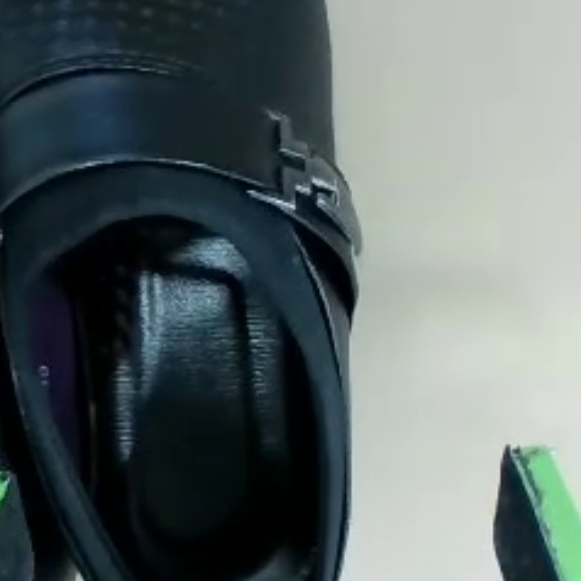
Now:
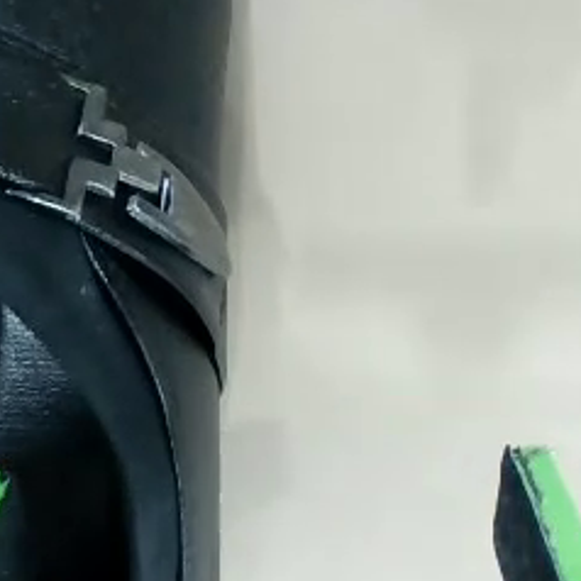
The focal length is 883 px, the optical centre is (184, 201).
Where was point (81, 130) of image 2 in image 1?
[281, 147]
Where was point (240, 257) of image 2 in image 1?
hidden
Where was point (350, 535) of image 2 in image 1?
[416, 471]
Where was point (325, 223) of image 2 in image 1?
[393, 218]
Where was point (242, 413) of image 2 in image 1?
hidden
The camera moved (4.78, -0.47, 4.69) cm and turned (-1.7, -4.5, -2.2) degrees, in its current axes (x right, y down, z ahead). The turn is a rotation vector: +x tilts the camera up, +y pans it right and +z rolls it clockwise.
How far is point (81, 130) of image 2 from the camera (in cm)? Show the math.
In image 1: (281, 147)
Lens distortion: small
With the camera's turn undone = (281, 147) rotated by (1.7, 4.5, 2.2) degrees = (355, 125)
Parallax in x = 355 − 81 = 274 px
Pixels from centre = 355 − 184 = 171 px
Depth = (focal length × move right − pixels from centre × move ahead) ÷ parallax = (883 × 4.78 − 171 × 4.69) ÷ 274 = (4220.74 − 801.99) ÷ 274 = 3418.75 ÷ 274 = 12.5 cm
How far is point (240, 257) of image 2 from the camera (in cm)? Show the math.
In image 1: hidden, so can't triangulate
Depth ≈ 20.3 cm
